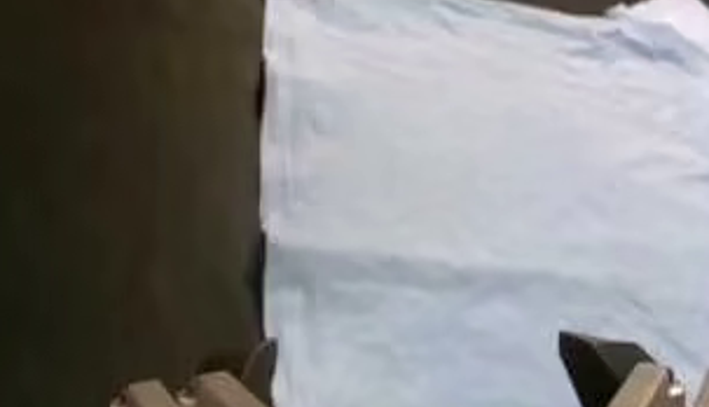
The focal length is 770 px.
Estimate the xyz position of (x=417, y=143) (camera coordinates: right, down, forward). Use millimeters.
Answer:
(39, -36, 465)

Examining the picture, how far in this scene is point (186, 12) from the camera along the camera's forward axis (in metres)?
0.521

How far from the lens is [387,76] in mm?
513

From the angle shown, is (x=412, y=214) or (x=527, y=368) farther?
(x=412, y=214)

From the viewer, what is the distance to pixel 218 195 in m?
0.396

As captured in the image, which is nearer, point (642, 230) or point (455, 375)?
point (455, 375)

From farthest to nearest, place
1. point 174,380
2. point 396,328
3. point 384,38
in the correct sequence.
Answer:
point 384,38
point 396,328
point 174,380

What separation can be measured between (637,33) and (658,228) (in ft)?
0.847

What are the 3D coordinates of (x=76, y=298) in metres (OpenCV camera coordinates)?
(-0.117, 0.040, 0.331)

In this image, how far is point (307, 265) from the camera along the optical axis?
1.209 ft

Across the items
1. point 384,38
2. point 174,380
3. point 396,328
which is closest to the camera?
point 174,380

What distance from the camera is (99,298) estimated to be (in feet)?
1.094

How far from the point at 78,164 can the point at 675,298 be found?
31.9 centimetres

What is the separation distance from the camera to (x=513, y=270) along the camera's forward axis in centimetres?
39.9

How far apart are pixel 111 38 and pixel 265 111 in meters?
0.111

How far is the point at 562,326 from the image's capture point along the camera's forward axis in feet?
1.231

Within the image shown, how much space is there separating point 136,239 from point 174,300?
40 millimetres

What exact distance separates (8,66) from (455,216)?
0.867ft

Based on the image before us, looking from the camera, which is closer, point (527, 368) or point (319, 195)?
point (527, 368)

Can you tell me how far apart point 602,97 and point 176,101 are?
0.309 m

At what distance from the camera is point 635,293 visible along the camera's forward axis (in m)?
0.404

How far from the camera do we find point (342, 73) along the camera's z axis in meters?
0.502

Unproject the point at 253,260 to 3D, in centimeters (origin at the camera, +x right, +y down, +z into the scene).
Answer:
(-4.7, 2.7, 36.8)
